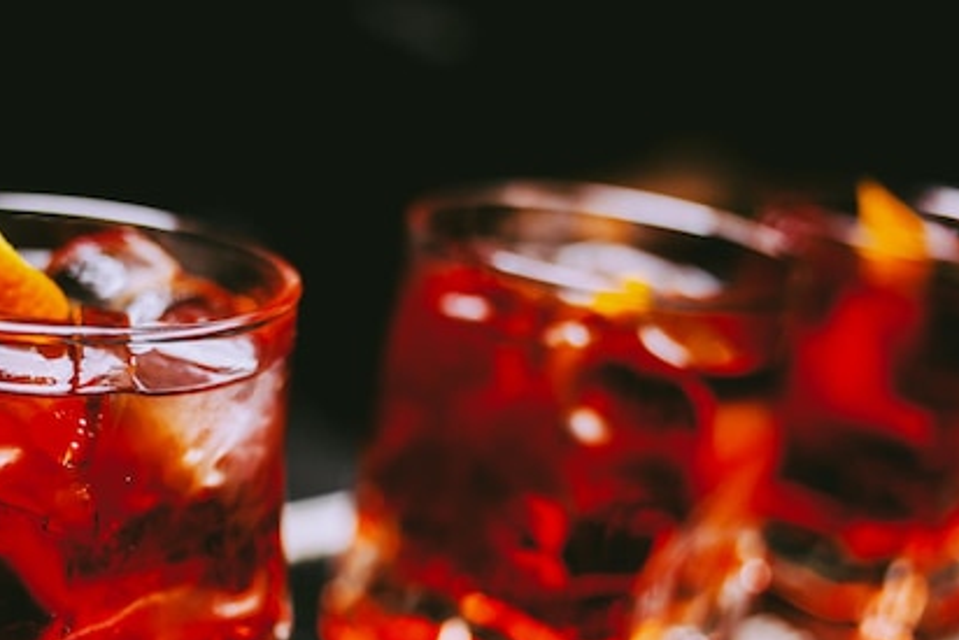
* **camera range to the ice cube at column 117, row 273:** 0.338 meters.
